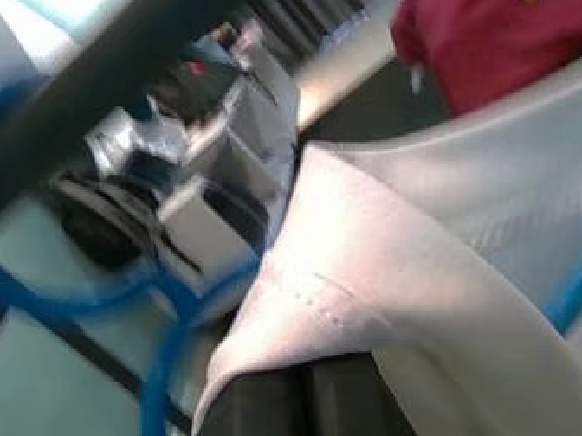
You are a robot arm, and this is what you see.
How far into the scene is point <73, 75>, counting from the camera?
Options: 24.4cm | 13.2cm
13.2cm
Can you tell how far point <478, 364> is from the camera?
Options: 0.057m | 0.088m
0.088m
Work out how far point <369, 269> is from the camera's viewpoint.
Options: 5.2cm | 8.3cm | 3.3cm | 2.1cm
8.3cm
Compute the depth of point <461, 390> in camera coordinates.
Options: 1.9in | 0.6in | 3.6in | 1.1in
3.6in
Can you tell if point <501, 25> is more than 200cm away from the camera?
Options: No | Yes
No
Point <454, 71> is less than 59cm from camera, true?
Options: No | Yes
No
